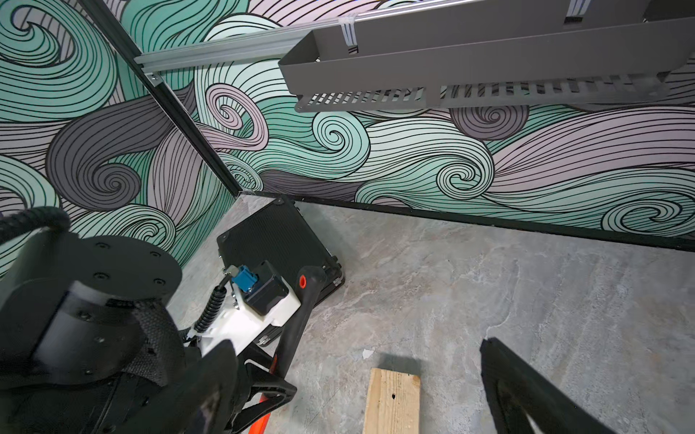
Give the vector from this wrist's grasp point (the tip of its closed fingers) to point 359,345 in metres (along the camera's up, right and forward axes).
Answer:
(-0.177, 0.010, 0.360)

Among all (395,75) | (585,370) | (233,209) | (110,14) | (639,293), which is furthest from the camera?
(233,209)

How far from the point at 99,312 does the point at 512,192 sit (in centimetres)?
63.0

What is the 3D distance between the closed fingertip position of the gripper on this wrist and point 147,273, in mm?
146

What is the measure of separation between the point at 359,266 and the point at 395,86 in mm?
377

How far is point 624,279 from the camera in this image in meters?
0.43

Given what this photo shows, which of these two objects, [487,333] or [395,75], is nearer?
[395,75]

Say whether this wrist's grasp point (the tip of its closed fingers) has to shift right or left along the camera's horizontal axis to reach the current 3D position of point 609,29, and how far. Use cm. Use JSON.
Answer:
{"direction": "right", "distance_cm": 20.1}

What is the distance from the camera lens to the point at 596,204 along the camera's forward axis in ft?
1.58

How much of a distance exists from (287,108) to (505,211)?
21.62 inches

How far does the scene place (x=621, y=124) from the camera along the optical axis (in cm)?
37.8

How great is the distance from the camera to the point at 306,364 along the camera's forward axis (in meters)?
0.45

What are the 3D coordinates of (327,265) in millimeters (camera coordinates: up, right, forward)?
(-100, -55, 513)

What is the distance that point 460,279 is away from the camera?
49.4cm

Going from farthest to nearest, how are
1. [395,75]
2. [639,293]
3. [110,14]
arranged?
[110,14] > [639,293] > [395,75]

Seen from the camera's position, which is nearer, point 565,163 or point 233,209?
point 565,163

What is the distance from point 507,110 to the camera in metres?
0.42

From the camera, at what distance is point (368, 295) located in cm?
51.3

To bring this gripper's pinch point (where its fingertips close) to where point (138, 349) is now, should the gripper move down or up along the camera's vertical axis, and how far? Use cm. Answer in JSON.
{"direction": "down", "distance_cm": 3.6}

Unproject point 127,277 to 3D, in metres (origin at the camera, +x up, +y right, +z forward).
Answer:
(-0.035, -0.135, 0.145)

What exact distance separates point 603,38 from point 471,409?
1.454 ft

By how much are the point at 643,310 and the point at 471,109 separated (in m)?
0.42

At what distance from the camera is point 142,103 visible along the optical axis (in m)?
0.61

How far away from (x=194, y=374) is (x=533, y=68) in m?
0.32

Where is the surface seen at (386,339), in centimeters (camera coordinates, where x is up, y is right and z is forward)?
(-21.6, 6.2, 45.2)

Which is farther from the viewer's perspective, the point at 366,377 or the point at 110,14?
the point at 110,14

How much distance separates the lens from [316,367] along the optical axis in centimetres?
44.6
